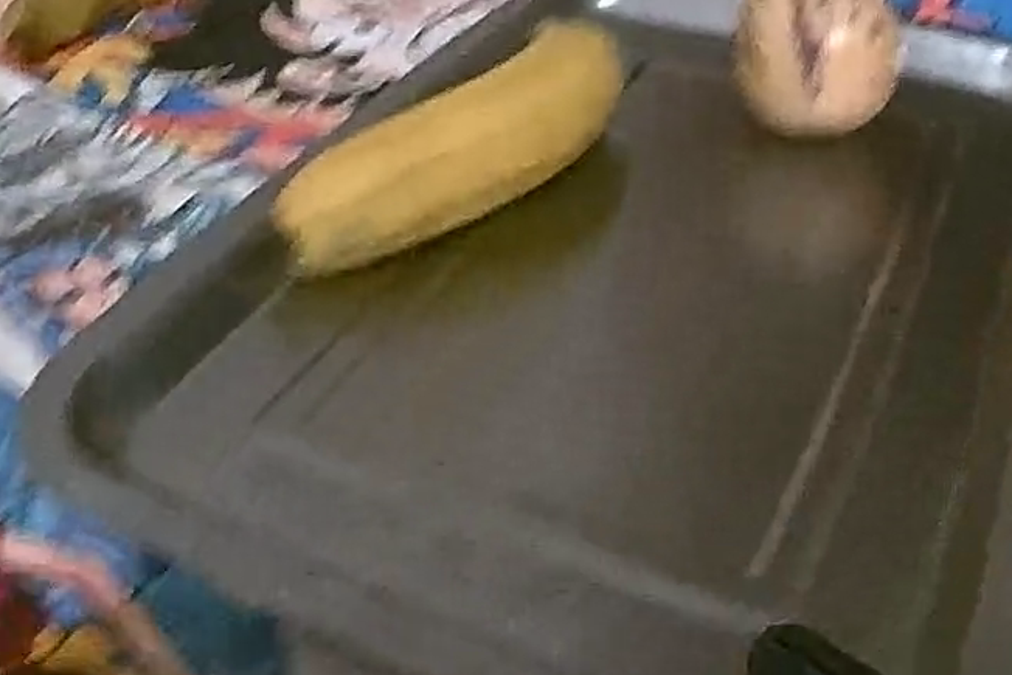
> If you ran np.flipud on the photo, which side would the striped round fruit seen at column 817, row 51 appear on, left or right?
right
> Suppose the striped round fruit seen at column 817, row 51 leans over sideways onto the yellow banana. Which side of the striped round fruit seen at column 817, row 51 should be propped, right or left, camera's view?
left
